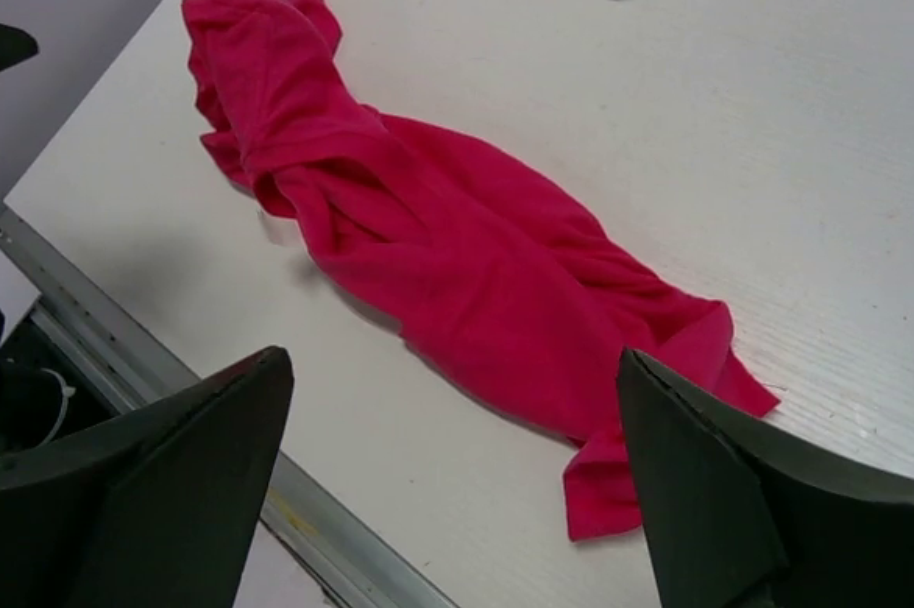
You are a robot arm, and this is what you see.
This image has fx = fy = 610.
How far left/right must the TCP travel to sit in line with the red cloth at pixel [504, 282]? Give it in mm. Approximately 20 mm right.
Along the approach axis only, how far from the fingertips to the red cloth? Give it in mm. 155 mm.
